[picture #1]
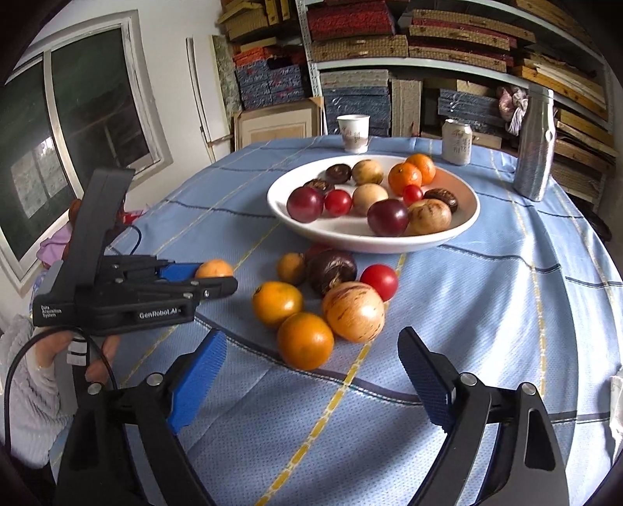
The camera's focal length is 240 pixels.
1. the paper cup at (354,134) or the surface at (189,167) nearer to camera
The paper cup at (354,134).
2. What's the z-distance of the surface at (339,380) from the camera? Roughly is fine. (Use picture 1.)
144 mm.
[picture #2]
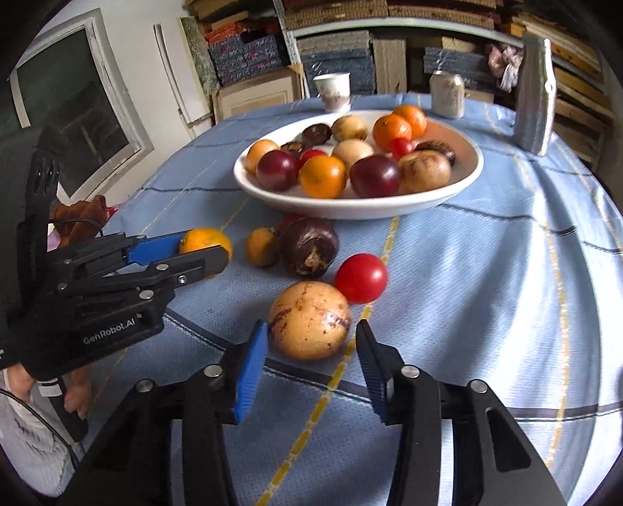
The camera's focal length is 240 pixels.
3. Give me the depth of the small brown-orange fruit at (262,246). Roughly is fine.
168 mm.
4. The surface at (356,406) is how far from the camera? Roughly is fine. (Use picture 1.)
130 mm.
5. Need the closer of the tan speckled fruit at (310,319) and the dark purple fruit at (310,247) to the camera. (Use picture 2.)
The tan speckled fruit.
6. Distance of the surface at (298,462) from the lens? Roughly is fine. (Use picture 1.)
103 mm.
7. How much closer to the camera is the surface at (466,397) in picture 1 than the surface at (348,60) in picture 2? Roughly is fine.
864 mm.
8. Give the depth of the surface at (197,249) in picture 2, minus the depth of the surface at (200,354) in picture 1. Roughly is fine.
60 mm.
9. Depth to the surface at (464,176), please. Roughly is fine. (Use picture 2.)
154 mm.
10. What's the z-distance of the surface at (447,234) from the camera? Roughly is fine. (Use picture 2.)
166 mm.
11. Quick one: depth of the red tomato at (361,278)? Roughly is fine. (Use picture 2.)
131 mm.
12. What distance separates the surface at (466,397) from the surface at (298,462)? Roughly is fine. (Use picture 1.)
103 mm.
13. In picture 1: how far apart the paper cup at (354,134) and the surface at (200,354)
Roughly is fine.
515 mm.
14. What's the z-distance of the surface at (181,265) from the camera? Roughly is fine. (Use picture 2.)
123 mm.
